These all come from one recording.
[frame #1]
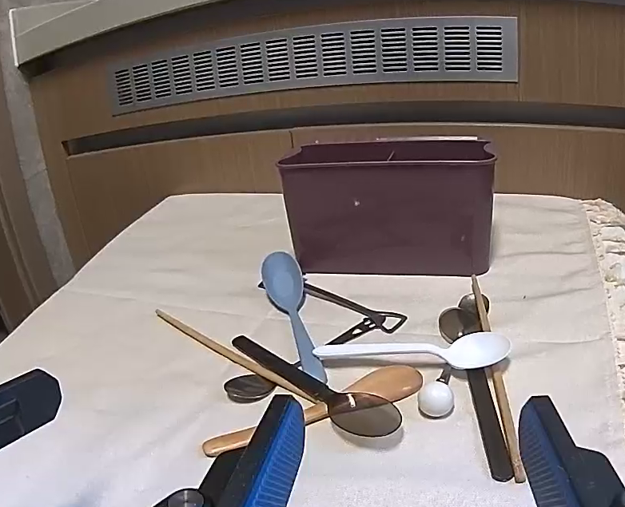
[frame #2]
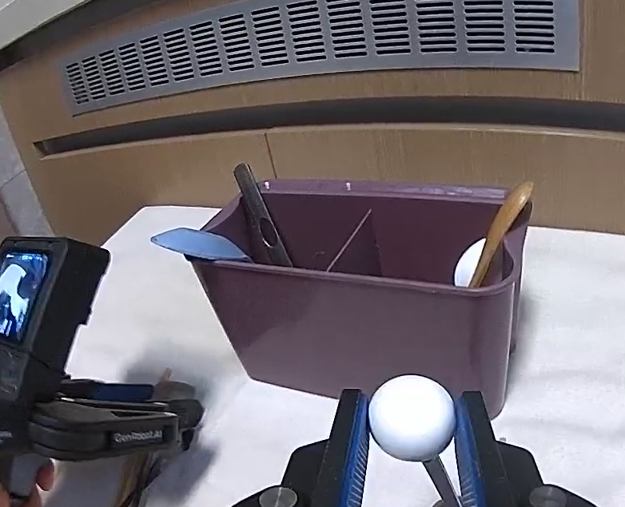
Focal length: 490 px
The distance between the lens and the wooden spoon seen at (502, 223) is 9.0 inches.
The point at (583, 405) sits 9.6 inches from the camera.
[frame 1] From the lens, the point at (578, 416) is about 9.7 inches away.
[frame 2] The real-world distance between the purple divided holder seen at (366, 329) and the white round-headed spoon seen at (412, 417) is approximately 5.5 inches.
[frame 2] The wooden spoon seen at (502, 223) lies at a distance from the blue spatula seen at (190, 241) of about 6.4 inches.
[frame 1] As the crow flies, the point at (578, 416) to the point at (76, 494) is 12.3 inches.
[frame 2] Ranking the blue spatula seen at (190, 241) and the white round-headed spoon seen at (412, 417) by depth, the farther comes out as the blue spatula.
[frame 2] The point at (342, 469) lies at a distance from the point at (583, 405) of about 8.6 inches.
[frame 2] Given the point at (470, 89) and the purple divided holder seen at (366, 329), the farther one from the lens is the point at (470, 89).
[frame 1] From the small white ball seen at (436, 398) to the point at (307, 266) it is 8.6 inches.
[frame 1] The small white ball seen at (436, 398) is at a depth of 10.8 inches.
